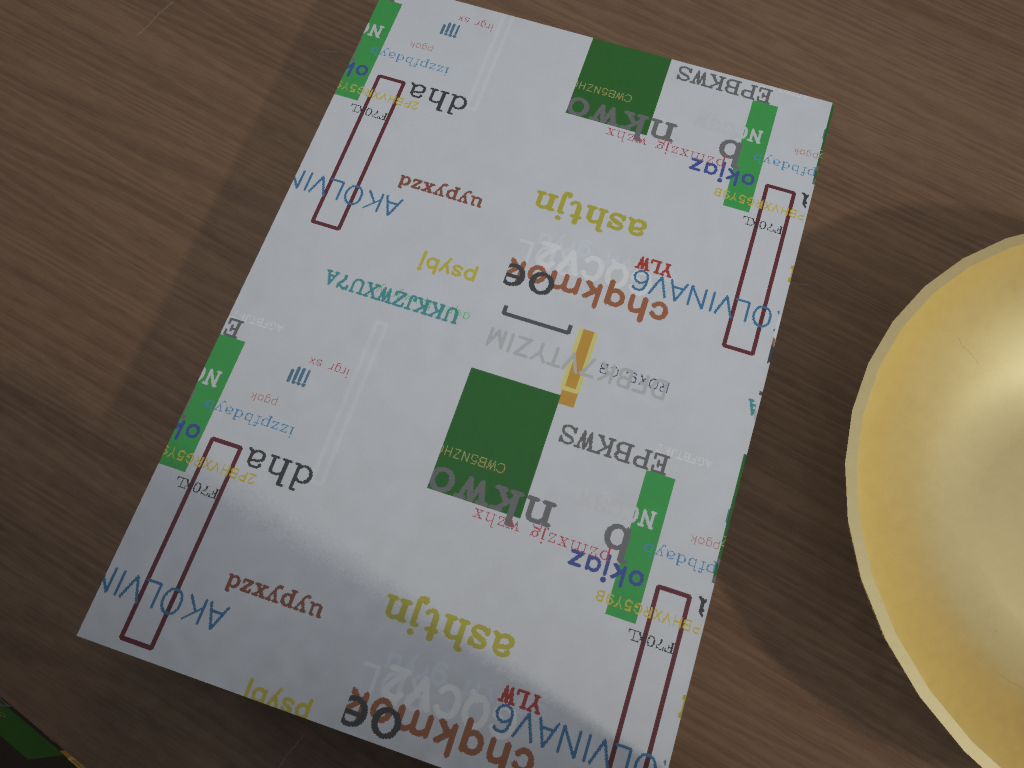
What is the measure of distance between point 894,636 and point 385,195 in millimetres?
185

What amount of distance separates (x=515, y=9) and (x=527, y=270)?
0.127 metres

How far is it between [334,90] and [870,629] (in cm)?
25.1

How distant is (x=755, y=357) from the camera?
0.255 metres

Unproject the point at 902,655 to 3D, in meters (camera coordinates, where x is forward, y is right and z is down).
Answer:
(0.218, 0.095, 0.066)

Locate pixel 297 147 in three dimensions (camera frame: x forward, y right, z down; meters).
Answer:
(0.313, -0.075, -0.083)

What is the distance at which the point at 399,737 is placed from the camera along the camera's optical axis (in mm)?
221

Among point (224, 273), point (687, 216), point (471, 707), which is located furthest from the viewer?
point (224, 273)

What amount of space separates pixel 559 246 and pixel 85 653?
180 millimetres

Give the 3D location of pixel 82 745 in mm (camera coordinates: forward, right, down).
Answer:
(248, -119, 100)

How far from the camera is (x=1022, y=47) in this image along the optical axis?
0.329 metres

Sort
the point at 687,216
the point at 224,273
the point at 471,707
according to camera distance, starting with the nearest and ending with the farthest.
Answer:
the point at 471,707 → the point at 687,216 → the point at 224,273

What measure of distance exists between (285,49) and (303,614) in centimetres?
20.7

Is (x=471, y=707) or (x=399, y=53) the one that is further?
(x=399, y=53)

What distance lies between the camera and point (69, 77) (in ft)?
1.056

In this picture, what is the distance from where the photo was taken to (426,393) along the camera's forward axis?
0.821 feet

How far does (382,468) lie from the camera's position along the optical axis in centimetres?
24.3

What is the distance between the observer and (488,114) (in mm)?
281

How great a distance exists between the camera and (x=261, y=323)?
0.257 metres

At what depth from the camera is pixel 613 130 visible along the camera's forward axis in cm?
28.0

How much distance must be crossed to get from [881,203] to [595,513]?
0.157m

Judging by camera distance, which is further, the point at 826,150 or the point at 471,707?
the point at 826,150

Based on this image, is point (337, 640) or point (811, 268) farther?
point (811, 268)
